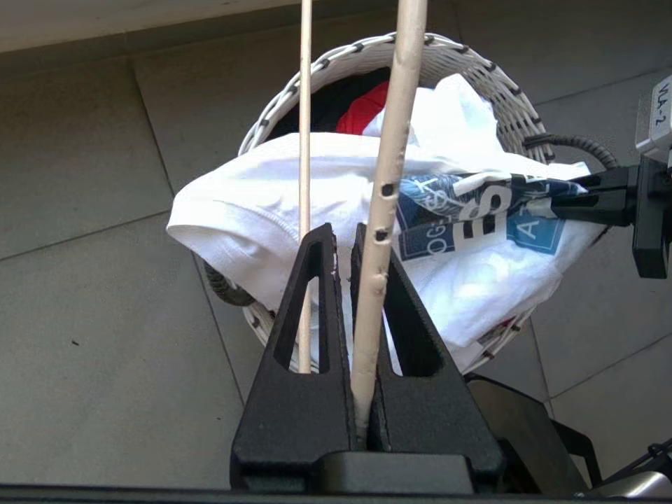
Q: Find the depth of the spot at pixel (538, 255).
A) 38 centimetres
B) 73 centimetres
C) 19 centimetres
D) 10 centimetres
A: A)
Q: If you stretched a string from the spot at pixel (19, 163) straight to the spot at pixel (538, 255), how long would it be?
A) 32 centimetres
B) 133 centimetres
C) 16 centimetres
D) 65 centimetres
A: D)
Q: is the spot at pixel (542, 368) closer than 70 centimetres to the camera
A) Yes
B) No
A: B)
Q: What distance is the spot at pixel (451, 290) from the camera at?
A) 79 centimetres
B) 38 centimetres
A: B)
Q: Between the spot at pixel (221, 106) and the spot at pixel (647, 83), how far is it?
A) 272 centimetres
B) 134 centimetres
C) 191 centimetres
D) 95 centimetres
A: D)
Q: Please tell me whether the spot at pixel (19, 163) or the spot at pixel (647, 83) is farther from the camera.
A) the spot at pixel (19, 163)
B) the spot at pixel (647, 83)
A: B)
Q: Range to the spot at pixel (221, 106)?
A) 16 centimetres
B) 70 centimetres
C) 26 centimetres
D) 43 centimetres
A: B)
